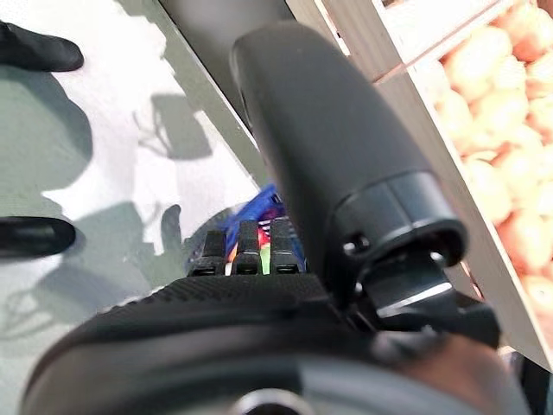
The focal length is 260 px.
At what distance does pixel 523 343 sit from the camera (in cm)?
33.0

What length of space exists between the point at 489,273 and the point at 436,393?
1.132 feet

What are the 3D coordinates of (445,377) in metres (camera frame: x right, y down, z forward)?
(0.029, 0.030, 0.045)

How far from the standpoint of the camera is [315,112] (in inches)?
2.44

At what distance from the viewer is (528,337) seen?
0.316m

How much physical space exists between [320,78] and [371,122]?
0.018 meters

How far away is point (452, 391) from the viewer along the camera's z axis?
0.043m

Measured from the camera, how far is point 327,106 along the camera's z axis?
0.203 ft

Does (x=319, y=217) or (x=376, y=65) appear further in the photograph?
(x=376, y=65)

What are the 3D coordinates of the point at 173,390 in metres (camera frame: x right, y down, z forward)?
(-0.017, 0.032, 0.043)

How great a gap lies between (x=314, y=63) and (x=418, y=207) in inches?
1.77

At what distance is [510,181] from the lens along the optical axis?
304mm

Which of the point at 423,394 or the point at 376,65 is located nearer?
the point at 423,394

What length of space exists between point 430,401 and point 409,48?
26.5 centimetres

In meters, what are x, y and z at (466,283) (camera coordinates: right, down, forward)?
(0.249, 0.108, 0.344)

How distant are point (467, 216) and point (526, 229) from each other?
12.1cm

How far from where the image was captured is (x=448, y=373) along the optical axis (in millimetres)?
46

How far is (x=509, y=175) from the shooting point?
0.303 meters

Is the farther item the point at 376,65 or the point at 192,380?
the point at 376,65

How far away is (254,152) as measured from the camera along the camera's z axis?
64.6 cm
